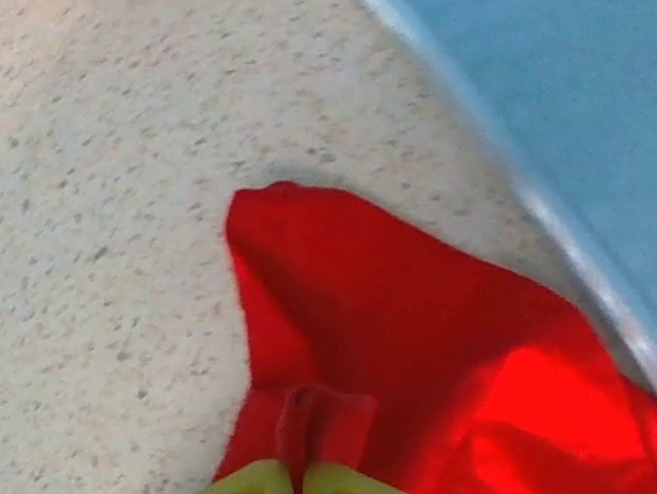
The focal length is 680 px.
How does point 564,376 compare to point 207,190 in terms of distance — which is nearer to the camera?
point 564,376

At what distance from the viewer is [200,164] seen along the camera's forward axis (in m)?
0.27

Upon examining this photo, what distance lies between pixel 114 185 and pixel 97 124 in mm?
31

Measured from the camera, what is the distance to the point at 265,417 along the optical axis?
230 millimetres

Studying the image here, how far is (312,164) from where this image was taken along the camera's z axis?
255 mm

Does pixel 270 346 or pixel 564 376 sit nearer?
pixel 564 376

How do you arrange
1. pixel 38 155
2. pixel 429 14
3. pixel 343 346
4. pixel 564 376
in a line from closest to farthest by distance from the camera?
pixel 564 376, pixel 343 346, pixel 429 14, pixel 38 155

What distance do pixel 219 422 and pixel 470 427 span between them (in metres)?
0.09

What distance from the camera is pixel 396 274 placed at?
231 mm

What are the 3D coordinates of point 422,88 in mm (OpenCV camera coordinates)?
(34, -58, 250)

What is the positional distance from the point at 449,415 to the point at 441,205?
73 millimetres

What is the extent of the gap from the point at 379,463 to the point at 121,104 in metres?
0.18

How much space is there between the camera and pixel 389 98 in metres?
0.25

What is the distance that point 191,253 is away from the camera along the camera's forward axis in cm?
26.0

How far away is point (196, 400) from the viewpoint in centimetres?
24.7

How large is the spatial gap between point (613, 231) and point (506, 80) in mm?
64

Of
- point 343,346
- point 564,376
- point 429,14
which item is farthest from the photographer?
point 429,14

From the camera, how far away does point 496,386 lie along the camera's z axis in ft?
0.67

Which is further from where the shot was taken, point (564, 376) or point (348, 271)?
point (348, 271)

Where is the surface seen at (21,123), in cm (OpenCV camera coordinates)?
(-14.0, -5.6, 29.8)

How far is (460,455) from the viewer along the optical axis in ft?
0.68

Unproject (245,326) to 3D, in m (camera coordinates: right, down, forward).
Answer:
(-0.031, 0.029, 0.248)
